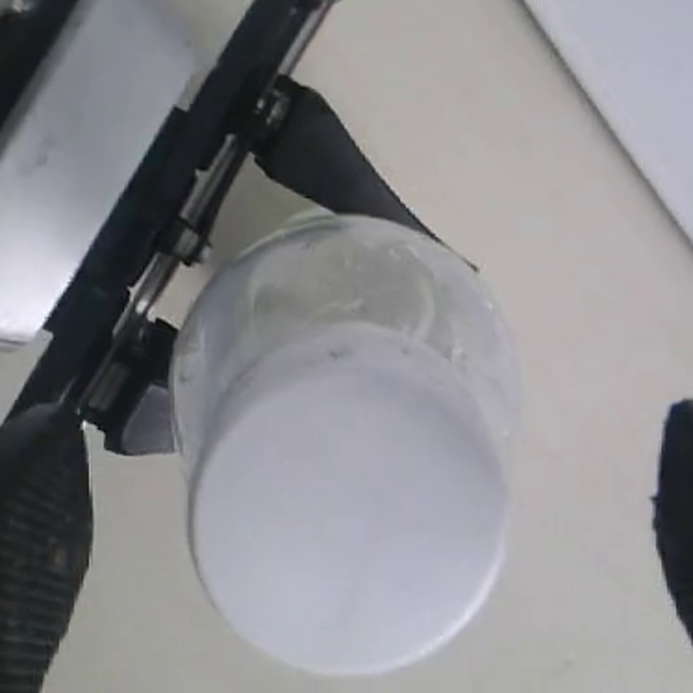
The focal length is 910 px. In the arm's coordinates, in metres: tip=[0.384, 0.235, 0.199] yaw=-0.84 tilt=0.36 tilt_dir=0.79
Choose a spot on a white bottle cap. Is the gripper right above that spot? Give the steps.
White bottle cap: at (347, 516)
Where the gripper would land: (380, 470)
Offset right in the picture ≈ -0.005 m
Offset up in the picture ≈ -0.004 m
Picture right, in the arm's axes = (cos(yaw), sin(yaw)) = (cos(-0.84), sin(-0.84)) = (0.667, -0.745)
Picture up, in the arm's axes = (-sin(yaw), cos(yaw)) = (0.745, 0.667)
Move = offset right × picture right + offset up × picture up = -0.005 × (0.667, -0.745) + (-0.004) × (0.745, 0.667) = (-0.006, 0.001) m
New position = tip + move = (0.384, 0.235) + (-0.006, 0.001) = (0.378, 0.236) m
Length of the move = √((-0.006)² + 0.001²) = 0.006 m
Lined up (within 0.02 m)? 0.006 < 0.02, so yes
